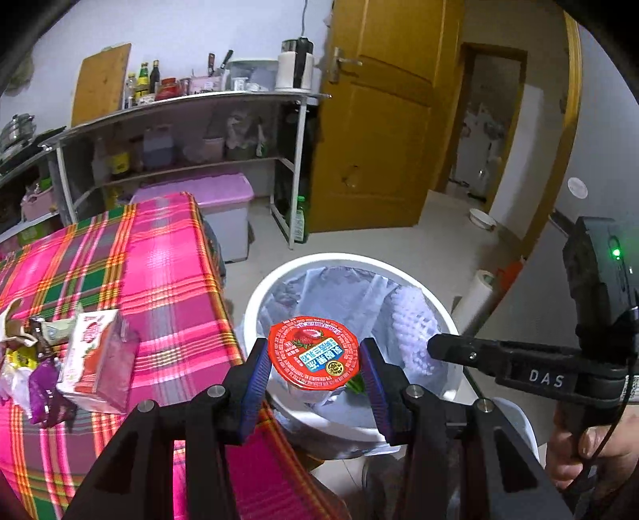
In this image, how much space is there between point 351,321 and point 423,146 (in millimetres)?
1307

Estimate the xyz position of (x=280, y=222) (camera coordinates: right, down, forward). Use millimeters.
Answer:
(-194, -305, 1279)

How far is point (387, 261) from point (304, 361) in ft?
3.830

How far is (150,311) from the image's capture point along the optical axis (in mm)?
188

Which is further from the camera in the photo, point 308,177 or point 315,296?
point 308,177

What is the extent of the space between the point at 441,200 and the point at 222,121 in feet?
7.066

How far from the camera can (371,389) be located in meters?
0.093

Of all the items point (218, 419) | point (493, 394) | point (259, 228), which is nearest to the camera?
point (218, 419)

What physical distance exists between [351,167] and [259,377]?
1218mm

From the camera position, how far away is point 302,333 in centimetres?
12.5

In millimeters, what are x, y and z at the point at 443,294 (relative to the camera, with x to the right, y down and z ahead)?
(607, 70, 1067)

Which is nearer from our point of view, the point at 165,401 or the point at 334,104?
the point at 165,401

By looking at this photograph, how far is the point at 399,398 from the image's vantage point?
7.5cm

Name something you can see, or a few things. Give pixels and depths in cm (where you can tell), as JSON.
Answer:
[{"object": "purple wrapper", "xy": [42, 384]}, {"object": "white trash bin", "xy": [279, 276], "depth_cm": 28.2}, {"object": "yellow door", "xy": [383, 132], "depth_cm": 105.7}, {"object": "pink-lidded box", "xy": [223, 208], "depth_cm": 84.6}, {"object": "pink strawberry carton", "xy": [98, 359]}, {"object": "pink plaid cloth", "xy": [159, 280], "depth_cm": 22.0}]

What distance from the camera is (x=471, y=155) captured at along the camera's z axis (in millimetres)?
2369

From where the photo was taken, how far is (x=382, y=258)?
48.05 inches

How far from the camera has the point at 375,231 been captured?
1443 millimetres

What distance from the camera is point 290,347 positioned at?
0.117 metres
